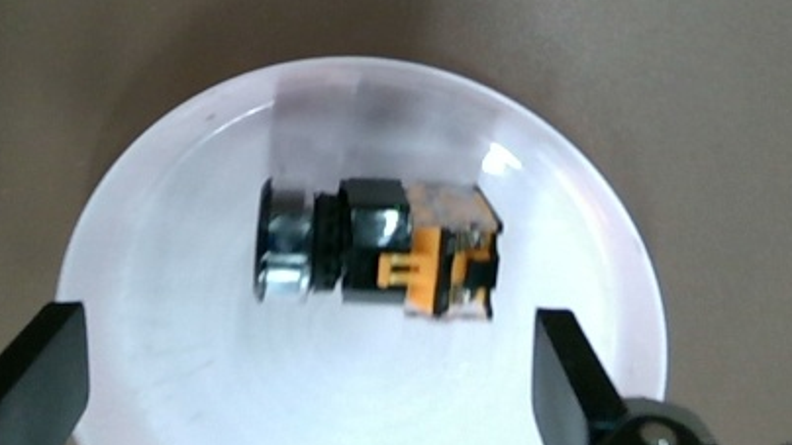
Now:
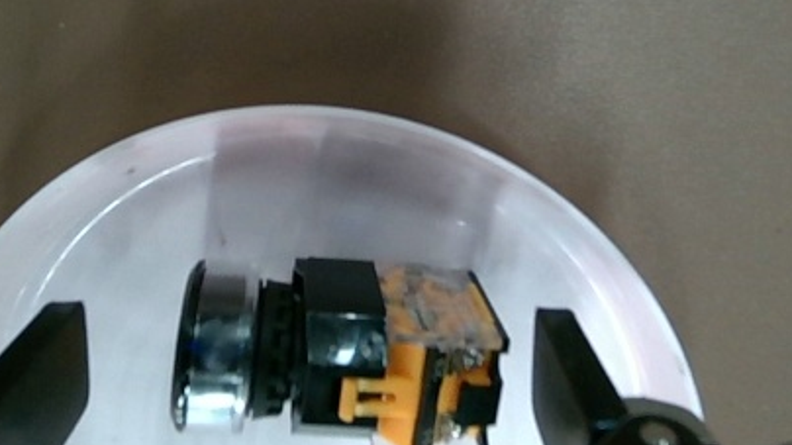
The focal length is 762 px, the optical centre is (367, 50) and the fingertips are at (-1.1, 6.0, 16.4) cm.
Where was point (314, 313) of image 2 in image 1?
[357, 210]
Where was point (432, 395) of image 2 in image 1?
[446, 266]
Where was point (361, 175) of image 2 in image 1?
[389, 111]
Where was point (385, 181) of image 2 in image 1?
[407, 115]
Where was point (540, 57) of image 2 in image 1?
[522, 15]
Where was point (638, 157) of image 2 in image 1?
[603, 91]
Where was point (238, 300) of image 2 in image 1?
[299, 206]
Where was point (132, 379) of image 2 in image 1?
[217, 279]
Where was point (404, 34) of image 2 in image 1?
[416, 1]
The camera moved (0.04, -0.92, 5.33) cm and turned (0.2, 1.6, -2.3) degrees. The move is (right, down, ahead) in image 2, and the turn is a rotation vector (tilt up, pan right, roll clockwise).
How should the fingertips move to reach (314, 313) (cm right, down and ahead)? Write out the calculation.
Same point in image 1: (357, 210)
Lens distortion: small
Without the rotation = (357, 210) rotated by (-0.2, -1.6, 2.3) degrees = (329, 212)
Parallax in y = 212 - 313 = -101 px
Pixels from centre = 212 - 50 = 162 px
Depth = (focal length × move down - pixels from centre × move ahead) / parallax = (762 × (-0.92) - 162 × 5.33) / (-101) = (-701.04 - 863.46) / (-101) = -1564.5 / (-101) = 15.5 cm
Right of the camera = (x - centre x) × depth / focal length = (314 - 367) × 15.5 / 762 = -1.1 cm
Down from the camera = (y - centre y) × depth / focal length = (313 - 50) × 15.5 / 762 = 5.3 cm
From the fingertips = (right, down, depth) - fingertips = (-1.1, 5.3, 15.5) - (-1.1, 6.0, 16.4) = (0.0, -0.7, -0.9) cm
Would the fingertips close on that exact spot? yes
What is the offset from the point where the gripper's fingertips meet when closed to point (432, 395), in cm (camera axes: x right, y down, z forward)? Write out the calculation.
Same point in image 1: (446, 266)
Lens distortion: small
Without the rotation = (446, 266) rotated by (-0.2, -1.6, 2.3) degrees = (416, 271)
Parallax in y = 271 - 395 = -124 px
Pixels from centre = 271 - 50 = 221 px
Depth = (focal length × move down - pixels from centre × move ahead) / parallax = (762 × (-0.92) - 221 × 5.33) / (-124) = (-701.04 - 1177.93) / (-124) = -1878.97 / (-124) = 15.2 cm
Right of the camera = (x - centre x) × depth / focal length = (432 - 367) × 15.2 / 762 = 1.3 cm
Down from the camera = (y - centre y) × depth / focal length = (395 - 50) × 15.2 / 762 = 6.9 cm
From the fingertips = (right, down, depth) - fingertips = (1.3, 6.9, 15.2) - (-1.1, 6.0, 16.4) = (2.4, 0.9, -1.2) cm
Would the fingertips close on that exact spot? maybe
